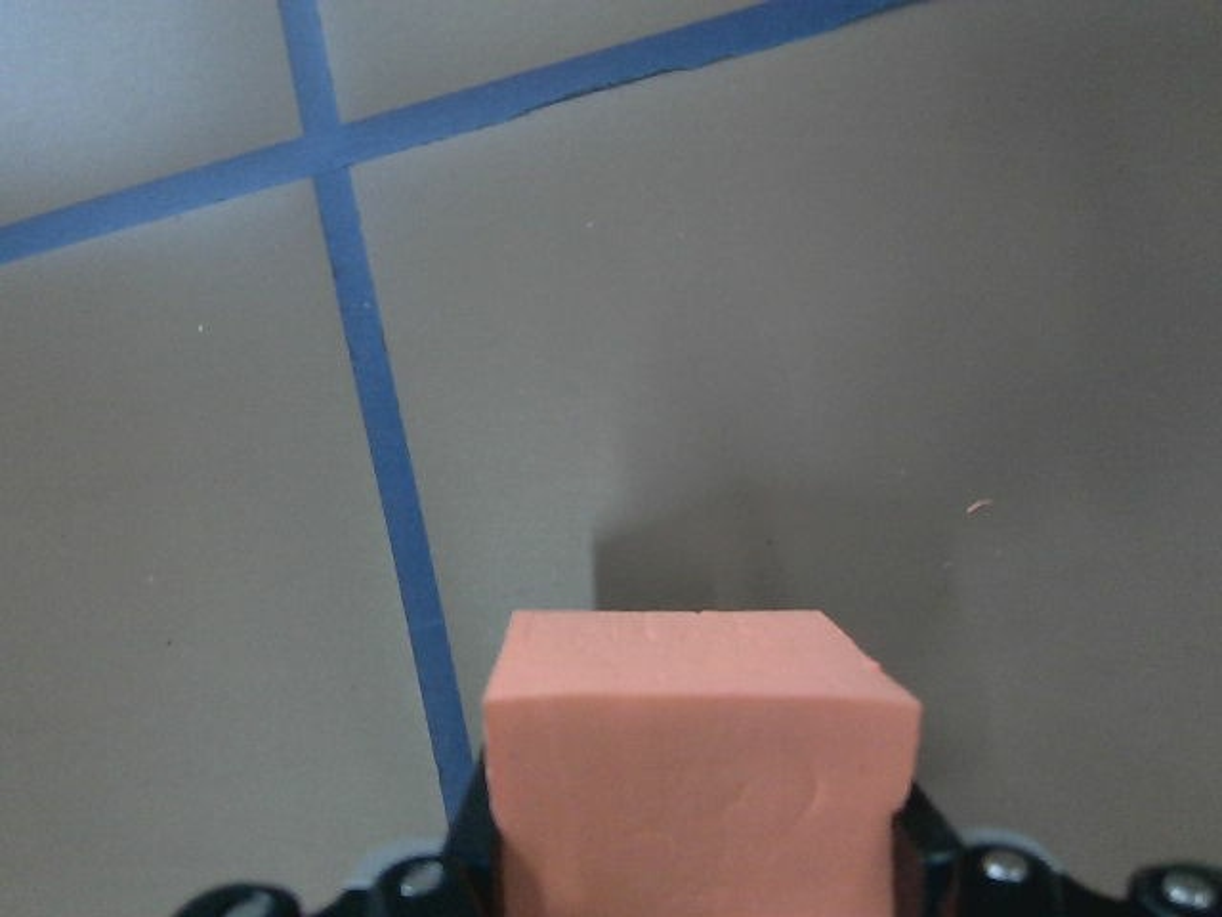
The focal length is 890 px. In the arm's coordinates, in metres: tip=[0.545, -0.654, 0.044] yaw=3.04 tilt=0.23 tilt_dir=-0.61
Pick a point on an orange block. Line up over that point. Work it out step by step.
Orange block: at (694, 763)
Spot straight below the gripper: (680, 781)
Gap right in the picture ≈ 0.006 m
Gap up in the picture ≈ 0.016 m
Picture right, in the arm's axes = (cos(yaw), sin(yaw)) = (cos(3.04), sin(3.04)) = (-0.995, 0.101)
Picture up, in the arm's axes = (-sin(yaw), cos(yaw)) = (-0.101, -0.995)
Move = gap right · picture right + gap up · picture up = 0.006 · (-0.995, 0.101) + 0.016 · (-0.101, -0.995) = (-0.008, -0.015) m
New position = tip + move = (0.545, -0.654) + (-0.008, -0.015) = (0.537, -0.669) m
Distance to move = √((-0.008)² + (-0.015)²) = 0.017 m
Lined up already (within 0.02 m)? 0.017 < 0.02, so yes
